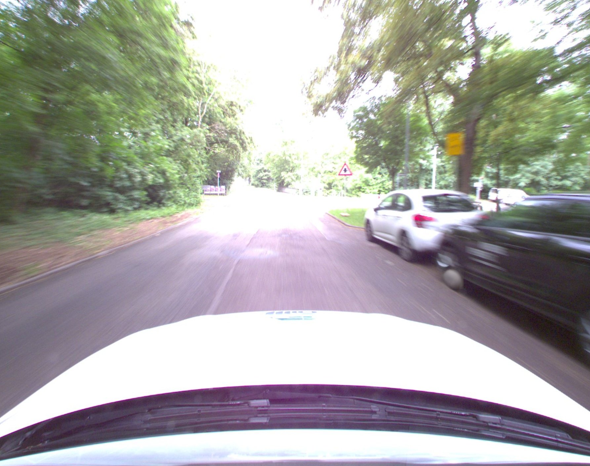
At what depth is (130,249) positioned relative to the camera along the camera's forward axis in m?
8.10

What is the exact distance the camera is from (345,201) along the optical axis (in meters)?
34.7

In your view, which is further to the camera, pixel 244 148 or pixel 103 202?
pixel 244 148

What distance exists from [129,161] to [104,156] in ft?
6.63

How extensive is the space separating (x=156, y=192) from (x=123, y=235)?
7417 millimetres

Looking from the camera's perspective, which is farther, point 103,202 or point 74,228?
point 103,202

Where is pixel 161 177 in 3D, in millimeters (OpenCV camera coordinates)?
(-6427, -2630, 15011)

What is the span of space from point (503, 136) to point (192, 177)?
1929cm

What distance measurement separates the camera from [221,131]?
26725 mm

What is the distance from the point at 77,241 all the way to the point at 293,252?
5.45 meters

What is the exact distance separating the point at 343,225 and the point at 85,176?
9.90m

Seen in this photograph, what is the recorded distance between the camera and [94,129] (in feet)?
33.6

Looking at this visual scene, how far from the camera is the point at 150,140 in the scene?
14.6 m

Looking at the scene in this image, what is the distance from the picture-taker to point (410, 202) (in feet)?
23.0

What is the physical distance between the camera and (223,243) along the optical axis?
28.8ft

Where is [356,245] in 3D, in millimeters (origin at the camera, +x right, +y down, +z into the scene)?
(1629, 294, 8806)

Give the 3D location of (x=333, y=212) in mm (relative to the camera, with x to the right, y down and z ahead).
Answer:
(2183, -1185, 18600)

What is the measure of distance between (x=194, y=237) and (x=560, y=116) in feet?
69.5

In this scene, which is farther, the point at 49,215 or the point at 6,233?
the point at 49,215

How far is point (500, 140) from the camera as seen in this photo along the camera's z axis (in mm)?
19163

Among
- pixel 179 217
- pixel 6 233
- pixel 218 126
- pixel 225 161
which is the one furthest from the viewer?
pixel 225 161

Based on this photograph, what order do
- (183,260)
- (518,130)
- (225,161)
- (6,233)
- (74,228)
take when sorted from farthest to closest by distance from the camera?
1. (225,161)
2. (518,130)
3. (74,228)
4. (6,233)
5. (183,260)

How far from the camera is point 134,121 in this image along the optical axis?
1108 centimetres
